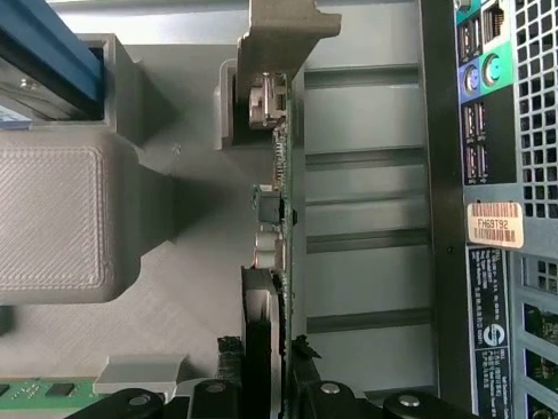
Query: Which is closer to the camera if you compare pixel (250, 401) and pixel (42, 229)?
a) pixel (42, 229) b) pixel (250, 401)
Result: a)
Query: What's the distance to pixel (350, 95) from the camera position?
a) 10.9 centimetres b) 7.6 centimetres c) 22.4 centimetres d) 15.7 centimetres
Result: c)
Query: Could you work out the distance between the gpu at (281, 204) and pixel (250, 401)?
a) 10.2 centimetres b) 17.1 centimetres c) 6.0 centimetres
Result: c)
